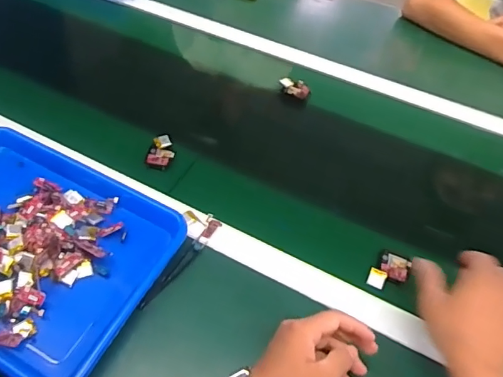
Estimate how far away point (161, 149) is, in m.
0.694
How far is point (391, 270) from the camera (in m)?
0.575
